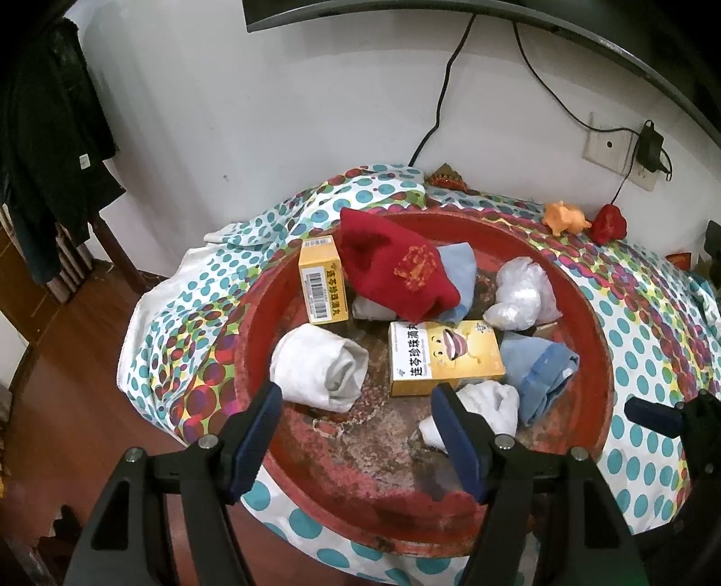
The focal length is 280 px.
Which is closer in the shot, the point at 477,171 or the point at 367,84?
the point at 367,84

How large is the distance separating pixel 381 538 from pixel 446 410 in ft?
0.303

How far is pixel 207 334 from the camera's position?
1.195 feet

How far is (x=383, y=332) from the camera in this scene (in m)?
0.251

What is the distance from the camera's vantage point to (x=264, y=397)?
0.099 meters

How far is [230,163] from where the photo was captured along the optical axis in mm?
544

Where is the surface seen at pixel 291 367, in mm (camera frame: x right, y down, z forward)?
(-44, 38, 183)

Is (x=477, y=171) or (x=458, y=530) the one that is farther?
(x=477, y=171)

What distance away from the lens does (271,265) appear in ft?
1.058

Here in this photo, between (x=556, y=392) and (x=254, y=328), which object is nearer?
(x=556, y=392)

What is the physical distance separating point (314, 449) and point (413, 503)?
0.274 feet

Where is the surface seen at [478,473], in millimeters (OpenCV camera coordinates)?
(35, 46, 63)

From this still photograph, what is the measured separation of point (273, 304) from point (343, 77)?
1.294 ft

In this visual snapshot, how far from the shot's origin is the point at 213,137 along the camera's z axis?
493 millimetres

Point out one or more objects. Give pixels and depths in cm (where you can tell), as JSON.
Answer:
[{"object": "big red tray", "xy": [600, 342]}, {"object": "wide yellow box", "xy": [444, 356], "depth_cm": 19.5}, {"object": "small yellow box", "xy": [322, 281], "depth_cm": 20.1}, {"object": "red toy", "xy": [609, 223]}, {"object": "red sock", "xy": [397, 268], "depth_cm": 18.7}, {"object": "clear plastic bag", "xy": [518, 293]}]

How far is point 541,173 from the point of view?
34.3 centimetres

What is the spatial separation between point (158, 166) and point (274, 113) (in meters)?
0.489

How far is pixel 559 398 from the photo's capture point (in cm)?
18.8
